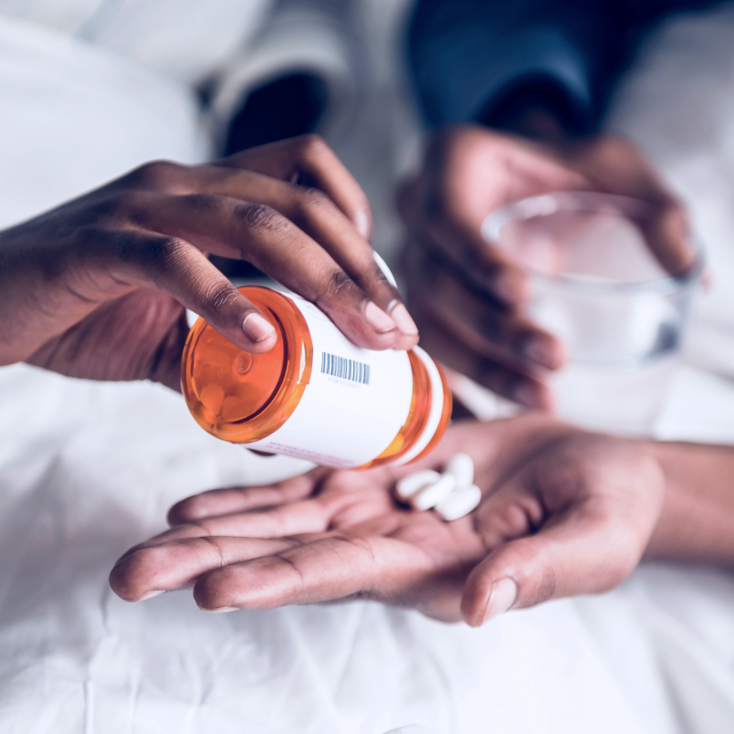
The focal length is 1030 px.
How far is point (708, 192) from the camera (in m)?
0.46
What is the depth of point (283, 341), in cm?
26.3
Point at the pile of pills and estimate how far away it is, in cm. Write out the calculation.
Position in the image: (443, 488)
Opposite edges: (396, 492), (477, 487)
Size in pixels = √((477 − 396)² + (492 − 487)²) = 81 px
Real size ≈ 2.5 cm
Distance = focal length × real size / size in pixels = 1030 × 2.5 / 81 = 31.8 cm
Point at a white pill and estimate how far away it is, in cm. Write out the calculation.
Position in the image: (459, 503)
Opposite edges: (439, 514), (481, 490)
Size in pixels = √((481 − 439)² + (514 − 490)²) = 48 px
Real size ≈ 1.4 cm
Distance = focal length × real size / size in pixels = 1030 × 1.4 / 48 = 30.0 cm
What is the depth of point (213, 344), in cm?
27.1
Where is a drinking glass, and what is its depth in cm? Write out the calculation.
Position in the image: (599, 301)
Opposite edges: (555, 193), (650, 431)
Size in pixels = √((650 − 555)² + (431 − 193)²) = 256 px
Real size ≈ 9.9 cm
Distance = focal length × real size / size in pixels = 1030 × 9.9 / 256 = 39.8 cm
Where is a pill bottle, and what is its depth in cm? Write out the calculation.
Position in the image: (314, 390)
Opposite edges: (183, 362), (447, 419)
Size in pixels = √((447 − 183)² + (419 − 362)²) = 270 px
Real size ≈ 7.0 cm
Distance = focal length × real size / size in pixels = 1030 × 7.0 / 270 = 26.7 cm
